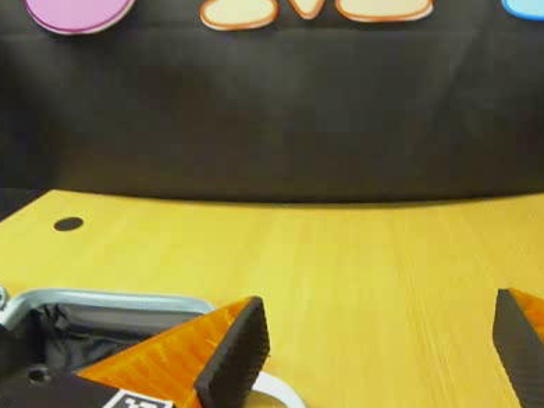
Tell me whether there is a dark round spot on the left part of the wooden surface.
yes
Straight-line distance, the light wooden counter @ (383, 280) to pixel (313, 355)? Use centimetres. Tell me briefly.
Taking depth into account, the light wooden counter @ (383, 280) and pixel (313, 355) are 13.9 cm apart.
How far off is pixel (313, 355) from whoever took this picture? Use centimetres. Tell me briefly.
The z-distance from the camera to pixel (313, 355) is 38.3 cm.
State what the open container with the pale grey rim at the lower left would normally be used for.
holding things
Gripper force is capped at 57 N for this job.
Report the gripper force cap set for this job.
57 N
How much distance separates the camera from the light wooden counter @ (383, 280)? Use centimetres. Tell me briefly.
The distance from the camera to the light wooden counter @ (383, 280) is 47.4 cm.
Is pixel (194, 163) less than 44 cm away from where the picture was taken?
No
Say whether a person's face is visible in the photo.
no
